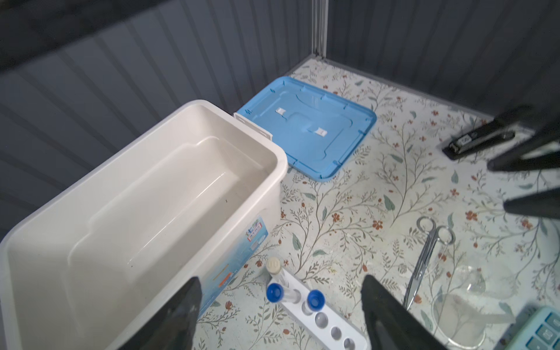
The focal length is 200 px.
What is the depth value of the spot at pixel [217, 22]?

Roughly 45.8cm from the viewpoint.

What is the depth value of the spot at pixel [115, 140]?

Roughly 43.0cm from the viewpoint.

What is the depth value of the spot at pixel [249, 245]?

Roughly 31.2cm from the viewpoint.

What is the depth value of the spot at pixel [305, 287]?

Roughly 28.6cm from the viewpoint.

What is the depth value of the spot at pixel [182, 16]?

Roughly 40.5cm from the viewpoint.

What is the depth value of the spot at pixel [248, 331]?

Roughly 30.8cm from the viewpoint.

